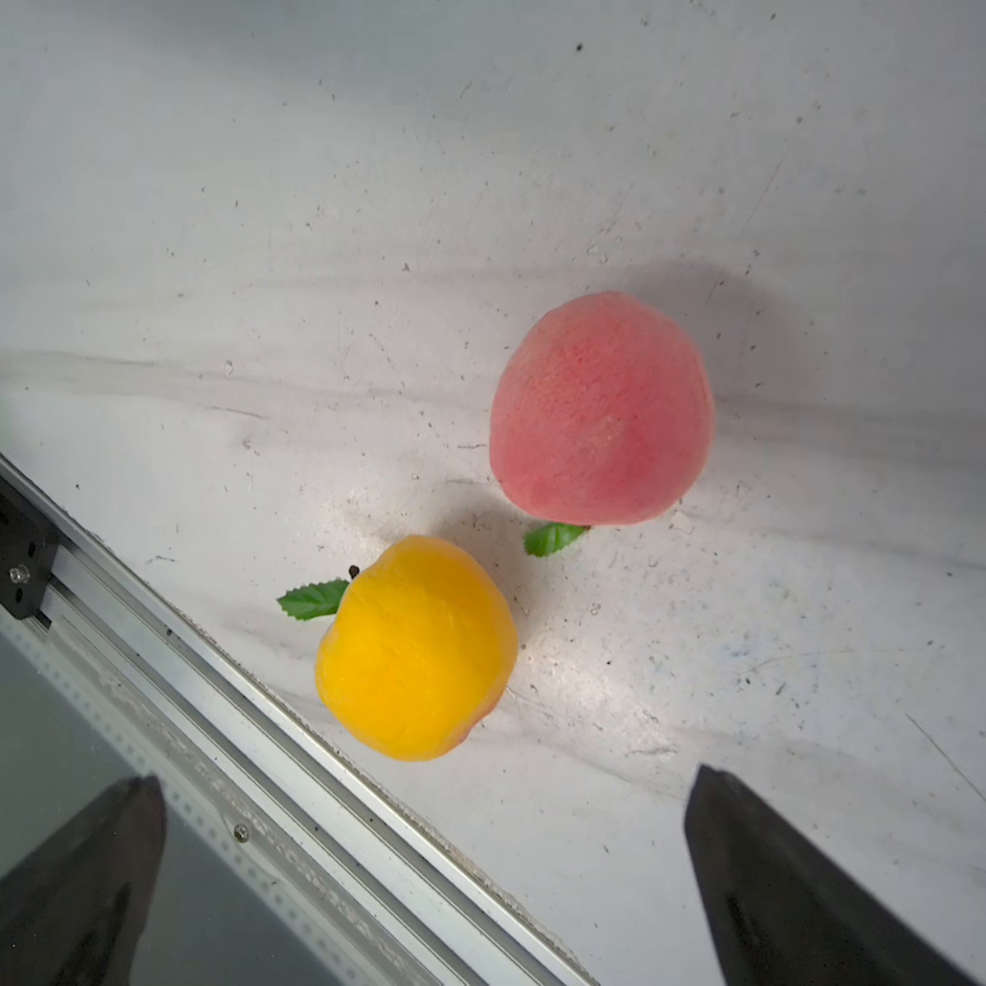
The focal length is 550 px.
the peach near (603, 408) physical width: 0.067 m
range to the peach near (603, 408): 0.158 m
